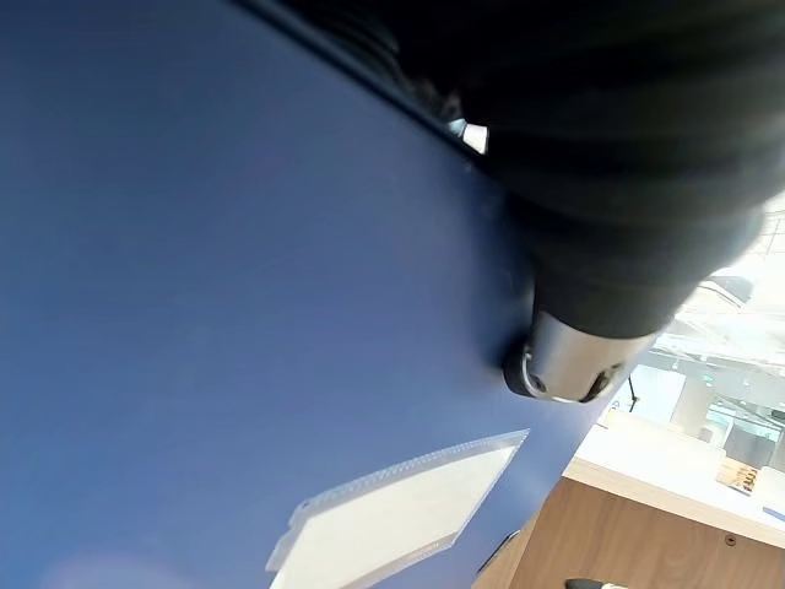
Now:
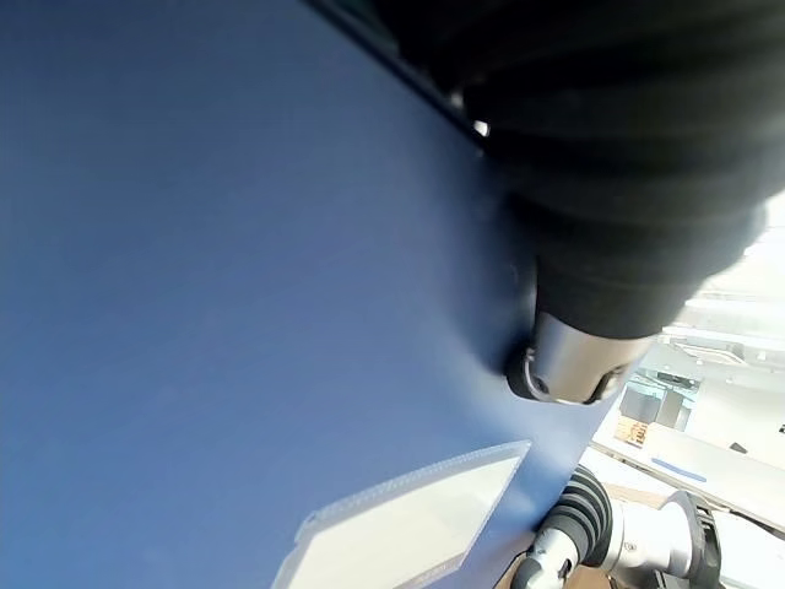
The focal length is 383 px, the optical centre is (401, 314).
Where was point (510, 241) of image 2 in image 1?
on the gripper
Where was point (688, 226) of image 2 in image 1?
on the gripper
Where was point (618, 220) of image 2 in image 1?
on the gripper
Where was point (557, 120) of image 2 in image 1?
on the gripper
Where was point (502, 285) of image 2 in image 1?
on the gripper
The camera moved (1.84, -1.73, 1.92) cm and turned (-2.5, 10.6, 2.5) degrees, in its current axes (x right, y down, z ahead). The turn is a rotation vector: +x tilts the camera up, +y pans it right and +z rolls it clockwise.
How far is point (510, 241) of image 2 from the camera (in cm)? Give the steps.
In image 1: it moves with the camera, so can't triangulate
Depth ≈ 8.8 cm
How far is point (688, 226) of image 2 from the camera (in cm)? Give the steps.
In image 1: it moves with the camera, so can't triangulate
Depth ≈ 6.6 cm
